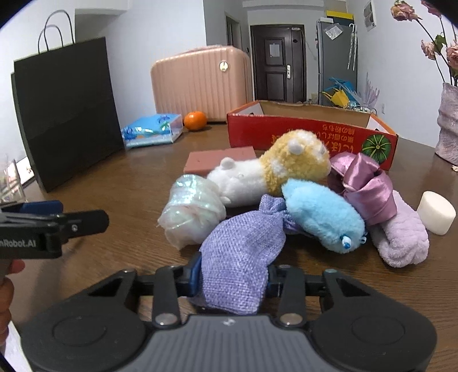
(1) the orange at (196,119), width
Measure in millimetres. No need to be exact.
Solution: 65
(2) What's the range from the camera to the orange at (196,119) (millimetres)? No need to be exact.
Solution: 545
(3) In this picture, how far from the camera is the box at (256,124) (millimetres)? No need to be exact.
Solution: 373
